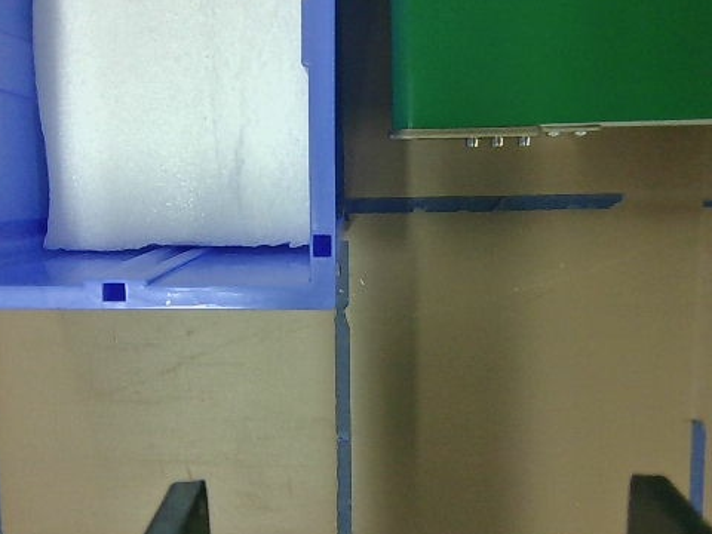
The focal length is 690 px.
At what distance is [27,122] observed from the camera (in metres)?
0.40

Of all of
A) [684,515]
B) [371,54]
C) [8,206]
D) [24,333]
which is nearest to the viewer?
[684,515]

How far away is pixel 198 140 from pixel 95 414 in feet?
0.66

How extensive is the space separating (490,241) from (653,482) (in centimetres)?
31.5

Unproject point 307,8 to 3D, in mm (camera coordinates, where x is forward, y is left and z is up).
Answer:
(299, 21, 114)

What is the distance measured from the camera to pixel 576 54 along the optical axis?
36.3 centimetres

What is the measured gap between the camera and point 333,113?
30.5 centimetres

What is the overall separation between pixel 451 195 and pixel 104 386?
10.39 inches

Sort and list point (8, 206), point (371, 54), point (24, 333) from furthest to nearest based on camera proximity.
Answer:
point (24, 333) → point (371, 54) → point (8, 206)

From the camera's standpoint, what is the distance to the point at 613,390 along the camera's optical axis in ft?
1.51

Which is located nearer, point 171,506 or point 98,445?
point 171,506

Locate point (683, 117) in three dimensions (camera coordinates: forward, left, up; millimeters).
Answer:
(366, -177, 81)

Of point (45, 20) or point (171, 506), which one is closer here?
point (171, 506)

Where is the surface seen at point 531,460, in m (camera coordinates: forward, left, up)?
(0.467, -0.119, -0.131)

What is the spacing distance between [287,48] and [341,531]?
32.1 centimetres

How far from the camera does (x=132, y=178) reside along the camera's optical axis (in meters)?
0.41

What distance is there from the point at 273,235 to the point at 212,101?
0.09 m

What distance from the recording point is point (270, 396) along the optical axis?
1.521ft

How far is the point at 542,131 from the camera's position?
37.0 centimetres

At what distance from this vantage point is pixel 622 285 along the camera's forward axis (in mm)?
449

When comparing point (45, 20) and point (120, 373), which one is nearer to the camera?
point (45, 20)

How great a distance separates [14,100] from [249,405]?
237 mm

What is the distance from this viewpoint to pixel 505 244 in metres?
0.45
